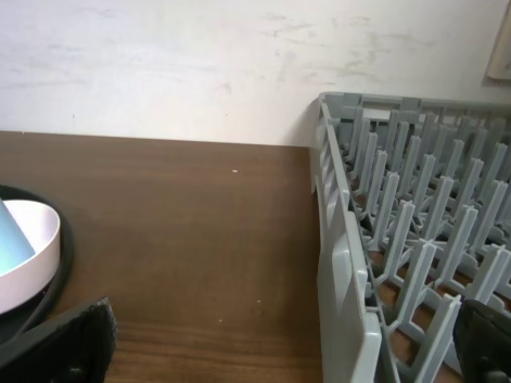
Looking down the gripper's axis, how far ahead of the tips is the dishwasher rack at (426, 178)? Report lengths in centimeters. Number only. 32.2
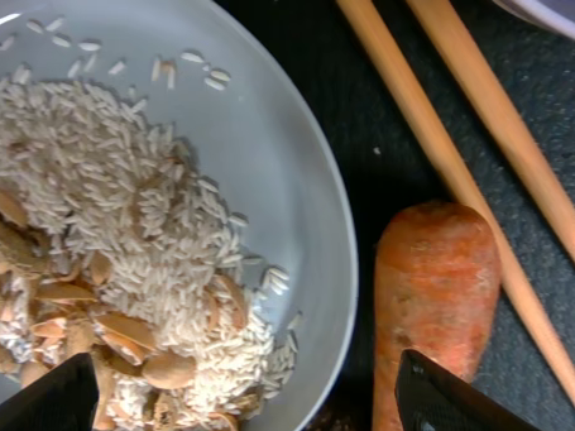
Looking down the gripper's axis, how far ahead of the tips is the rice at (92, 162)? Report lengths in centimeters. Number only. 5.9
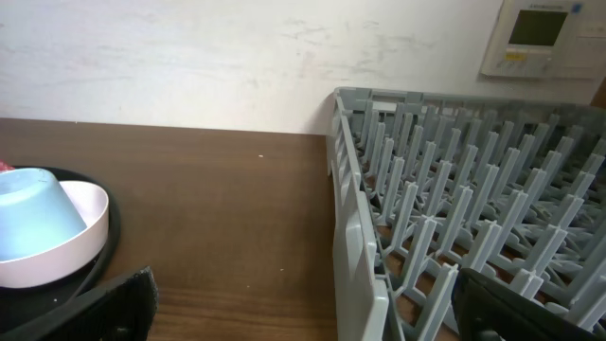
Looking down the gripper's axis, how far ahead of the tips is the white bowl at (34, 270)? Report lengths in centimeters. Number only. 12.7
